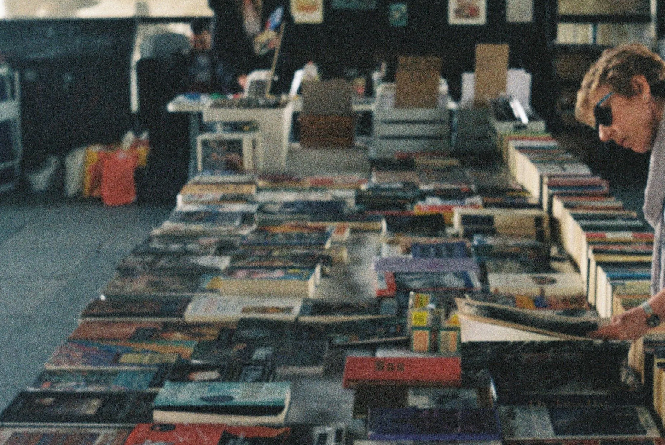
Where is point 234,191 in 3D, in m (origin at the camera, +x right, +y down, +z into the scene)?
(-0.38, -0.12, 4.06)

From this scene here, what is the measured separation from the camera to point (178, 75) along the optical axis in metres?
8.43

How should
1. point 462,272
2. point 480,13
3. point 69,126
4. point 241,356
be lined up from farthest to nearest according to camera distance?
1. point 69,126
2. point 480,13
3. point 462,272
4. point 241,356

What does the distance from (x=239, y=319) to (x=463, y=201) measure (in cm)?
132

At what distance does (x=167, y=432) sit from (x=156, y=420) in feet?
0.26

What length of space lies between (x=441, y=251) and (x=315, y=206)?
734 mm

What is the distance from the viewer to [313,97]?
192 inches

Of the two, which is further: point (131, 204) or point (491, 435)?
point (131, 204)

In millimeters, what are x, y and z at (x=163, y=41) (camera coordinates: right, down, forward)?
(-1404, -1505, 8595)

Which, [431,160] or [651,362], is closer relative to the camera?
[651,362]

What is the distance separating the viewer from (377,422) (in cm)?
207

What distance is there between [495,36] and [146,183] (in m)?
2.96

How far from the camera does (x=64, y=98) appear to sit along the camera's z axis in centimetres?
895

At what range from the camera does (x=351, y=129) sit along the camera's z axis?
488cm

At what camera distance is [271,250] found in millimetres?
3233

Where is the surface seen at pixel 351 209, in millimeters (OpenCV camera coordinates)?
(73, -49, 3793)

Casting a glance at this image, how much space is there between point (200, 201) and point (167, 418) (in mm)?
1880

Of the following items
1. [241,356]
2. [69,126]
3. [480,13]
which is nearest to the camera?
[241,356]

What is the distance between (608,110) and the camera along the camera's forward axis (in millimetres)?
2407

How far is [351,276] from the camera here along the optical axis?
3134 mm

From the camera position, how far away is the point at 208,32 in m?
8.46

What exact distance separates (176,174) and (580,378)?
6184mm

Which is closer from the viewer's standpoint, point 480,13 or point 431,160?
point 431,160
